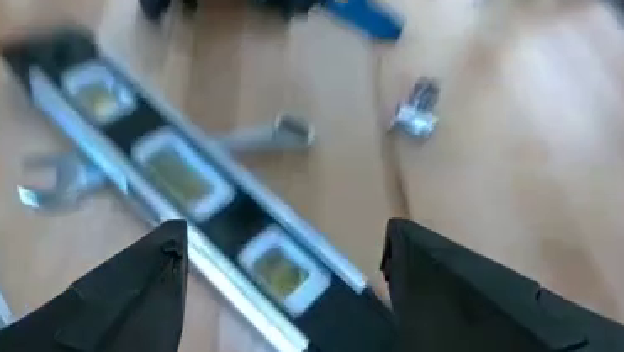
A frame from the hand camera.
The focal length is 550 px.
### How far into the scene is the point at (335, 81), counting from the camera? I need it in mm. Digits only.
327

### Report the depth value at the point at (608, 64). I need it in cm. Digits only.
42.5

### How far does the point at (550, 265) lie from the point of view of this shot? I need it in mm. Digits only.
271

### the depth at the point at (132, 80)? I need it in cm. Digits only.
24.7

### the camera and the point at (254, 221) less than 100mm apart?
Nope.

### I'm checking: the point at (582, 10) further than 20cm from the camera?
Yep.

